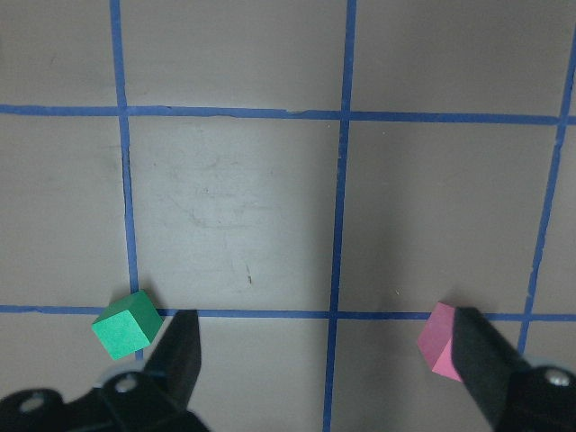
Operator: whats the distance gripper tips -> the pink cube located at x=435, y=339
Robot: 380 mm
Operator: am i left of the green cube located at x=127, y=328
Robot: No
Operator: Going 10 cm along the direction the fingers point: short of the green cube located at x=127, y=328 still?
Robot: Yes
